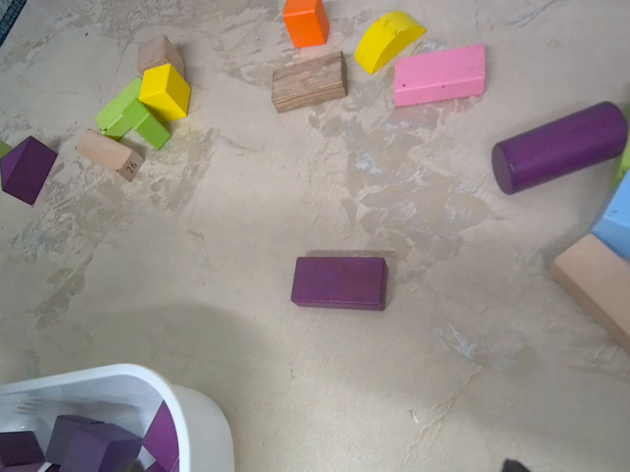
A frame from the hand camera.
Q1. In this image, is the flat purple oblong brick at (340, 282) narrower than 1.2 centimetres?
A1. nope

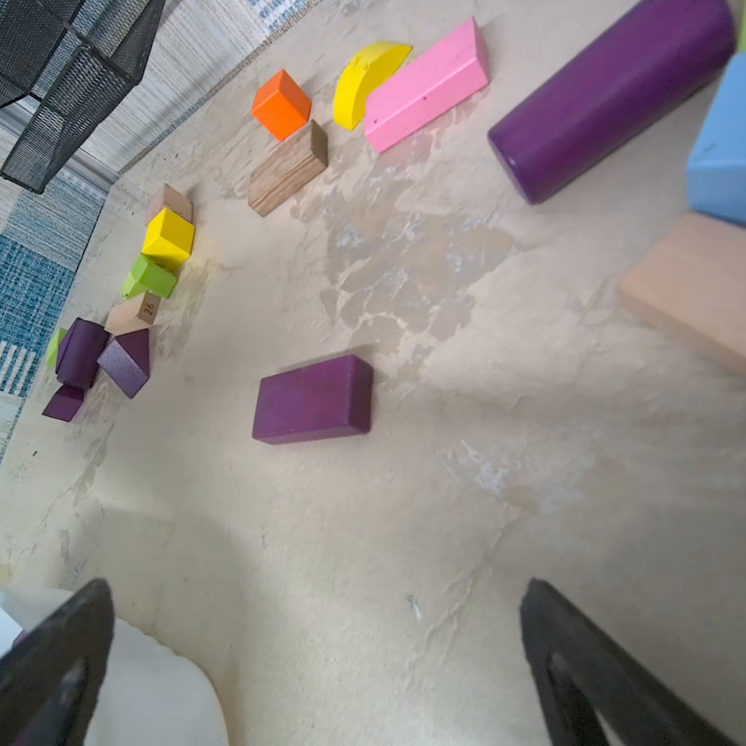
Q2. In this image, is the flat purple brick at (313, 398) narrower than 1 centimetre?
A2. nope

